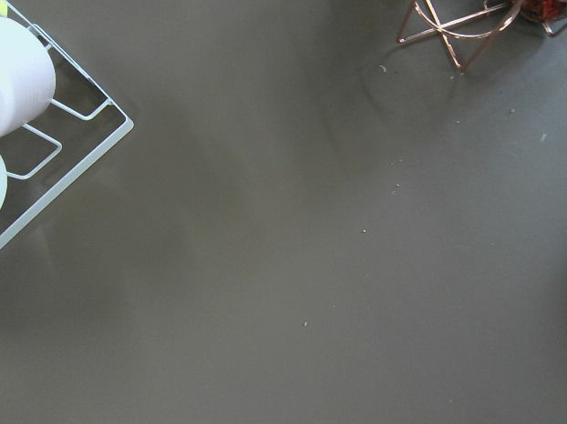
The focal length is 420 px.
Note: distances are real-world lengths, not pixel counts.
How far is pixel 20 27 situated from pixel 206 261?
23.5 centimetres

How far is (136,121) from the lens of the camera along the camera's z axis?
0.43 metres

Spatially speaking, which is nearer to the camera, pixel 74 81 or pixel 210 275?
pixel 210 275

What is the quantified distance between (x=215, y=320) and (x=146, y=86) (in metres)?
0.25

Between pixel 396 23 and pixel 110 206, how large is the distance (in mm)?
351

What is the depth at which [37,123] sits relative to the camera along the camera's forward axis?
16.85 inches

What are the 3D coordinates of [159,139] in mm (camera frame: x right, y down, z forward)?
(-125, -73, 428)

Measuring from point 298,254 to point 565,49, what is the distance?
35.7cm

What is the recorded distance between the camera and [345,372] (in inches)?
15.36

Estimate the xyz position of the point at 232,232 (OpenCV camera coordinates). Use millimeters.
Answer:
(-49, 20, 413)

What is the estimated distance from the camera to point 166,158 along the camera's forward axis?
425 millimetres

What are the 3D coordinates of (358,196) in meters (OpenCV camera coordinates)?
(0.074, -0.016, 0.419)

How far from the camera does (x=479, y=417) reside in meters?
0.38

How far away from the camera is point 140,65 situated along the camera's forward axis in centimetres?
44.2

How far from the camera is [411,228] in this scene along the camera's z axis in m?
0.41

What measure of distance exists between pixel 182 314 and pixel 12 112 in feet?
0.71

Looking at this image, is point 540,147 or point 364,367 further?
point 540,147

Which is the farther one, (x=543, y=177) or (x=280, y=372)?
(x=543, y=177)

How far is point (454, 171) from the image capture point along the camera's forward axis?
42.4 centimetres

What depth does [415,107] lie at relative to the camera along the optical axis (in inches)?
17.13

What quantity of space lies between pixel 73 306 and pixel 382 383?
0.977ft
